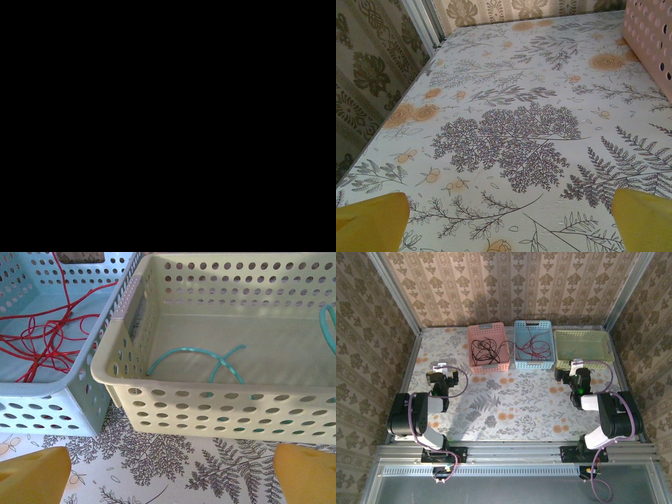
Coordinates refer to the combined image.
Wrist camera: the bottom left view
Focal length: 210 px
> What's the remaining forward stroke to the yellow basket at pixel [221, 409] (mm)? Just the number.
45
> Does the end effector need a leftward or rightward shift to align with the yellow basket at pixel [221, 409]?
right
